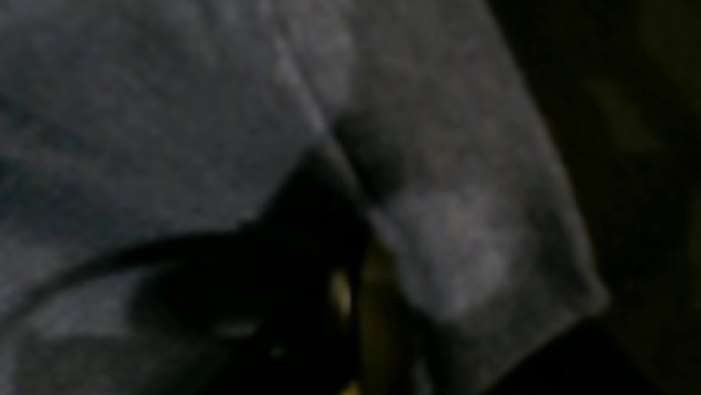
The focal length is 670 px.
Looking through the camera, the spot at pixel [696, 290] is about 11.8 cm away.
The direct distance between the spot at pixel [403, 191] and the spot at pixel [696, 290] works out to 6.5 cm.
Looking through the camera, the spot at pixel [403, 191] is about 9.2 cm away.
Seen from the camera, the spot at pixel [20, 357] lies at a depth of 11.0 cm.
